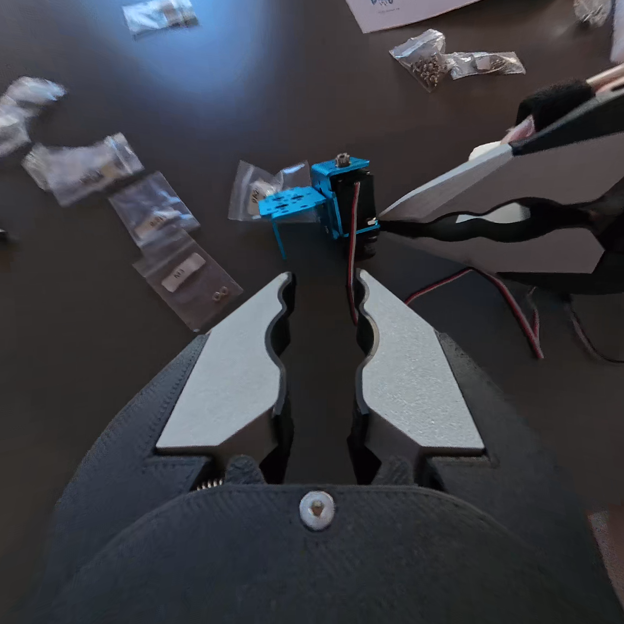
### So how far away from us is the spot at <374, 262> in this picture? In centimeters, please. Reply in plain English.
The spot at <374, 262> is at a depth of 19.6 cm.

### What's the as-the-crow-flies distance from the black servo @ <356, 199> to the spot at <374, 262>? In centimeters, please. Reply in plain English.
The segment joining the black servo @ <356, 199> and the spot at <374, 262> has a length of 5.6 cm.

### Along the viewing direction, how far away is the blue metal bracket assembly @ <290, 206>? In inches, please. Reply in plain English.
Measured from the camera, the blue metal bracket assembly @ <290, 206> is 6.7 in away.

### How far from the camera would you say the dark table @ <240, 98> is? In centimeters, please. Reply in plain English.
In this image, the depth of the dark table @ <240, 98> is roughly 24.8 cm.

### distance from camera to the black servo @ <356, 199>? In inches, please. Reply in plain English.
The z-distance from the camera to the black servo @ <356, 199> is 5.9 in.

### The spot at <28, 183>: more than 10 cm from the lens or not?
Yes.

